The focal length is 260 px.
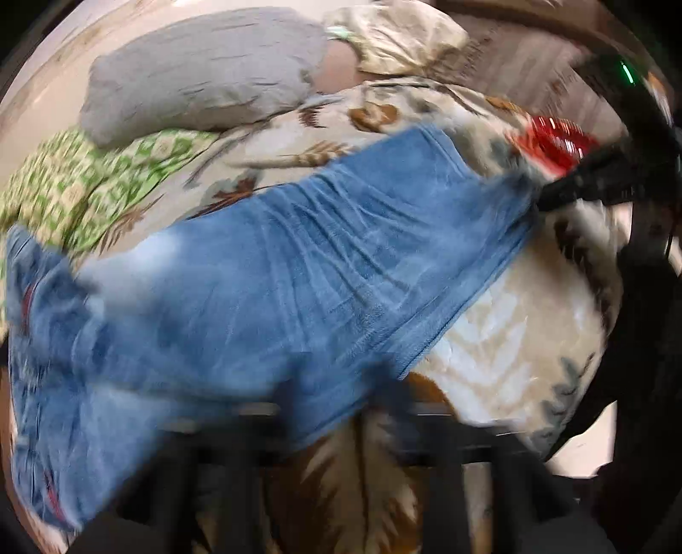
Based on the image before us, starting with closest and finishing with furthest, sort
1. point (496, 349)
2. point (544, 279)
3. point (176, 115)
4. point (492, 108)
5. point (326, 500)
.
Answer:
point (326, 500)
point (496, 349)
point (544, 279)
point (176, 115)
point (492, 108)

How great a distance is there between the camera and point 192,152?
378 millimetres

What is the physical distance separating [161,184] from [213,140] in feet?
0.434

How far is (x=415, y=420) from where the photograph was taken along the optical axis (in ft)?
0.260

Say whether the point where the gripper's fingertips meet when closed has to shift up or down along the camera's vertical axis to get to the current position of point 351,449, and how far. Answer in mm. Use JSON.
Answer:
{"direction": "down", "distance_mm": 57}

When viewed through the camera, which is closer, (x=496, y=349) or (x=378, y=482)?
(x=378, y=482)

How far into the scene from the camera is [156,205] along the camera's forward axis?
12.87 inches

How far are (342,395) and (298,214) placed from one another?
0.129m

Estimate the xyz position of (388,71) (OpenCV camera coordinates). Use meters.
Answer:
(0.137, -0.613, 0.522)

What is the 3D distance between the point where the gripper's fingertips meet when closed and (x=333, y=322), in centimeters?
3.3

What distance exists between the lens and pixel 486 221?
17.8cm

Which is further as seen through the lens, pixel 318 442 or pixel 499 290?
pixel 499 290

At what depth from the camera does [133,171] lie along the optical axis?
0.331 metres

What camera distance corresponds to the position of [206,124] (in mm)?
368

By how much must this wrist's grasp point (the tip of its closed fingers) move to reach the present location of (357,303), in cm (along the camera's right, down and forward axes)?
(1.2, -2.8, 3.2)

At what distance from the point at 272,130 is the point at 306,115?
71 millimetres

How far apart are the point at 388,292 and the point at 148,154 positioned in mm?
496

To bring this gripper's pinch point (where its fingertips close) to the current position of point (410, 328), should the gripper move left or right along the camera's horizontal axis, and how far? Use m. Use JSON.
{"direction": "right", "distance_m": 0.045}

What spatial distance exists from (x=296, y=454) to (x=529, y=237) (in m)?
0.257

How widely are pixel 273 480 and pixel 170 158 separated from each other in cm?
50.9

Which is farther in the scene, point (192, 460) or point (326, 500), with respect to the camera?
point (326, 500)

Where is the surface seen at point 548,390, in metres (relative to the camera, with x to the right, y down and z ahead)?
(0.155, 0.073, 0.137)

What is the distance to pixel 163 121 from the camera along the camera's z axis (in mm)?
320

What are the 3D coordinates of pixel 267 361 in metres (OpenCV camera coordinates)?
(-0.043, 0.041, 0.148)

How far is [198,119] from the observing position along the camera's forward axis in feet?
1.147

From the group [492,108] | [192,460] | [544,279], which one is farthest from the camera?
[492,108]

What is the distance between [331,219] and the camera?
0.183m
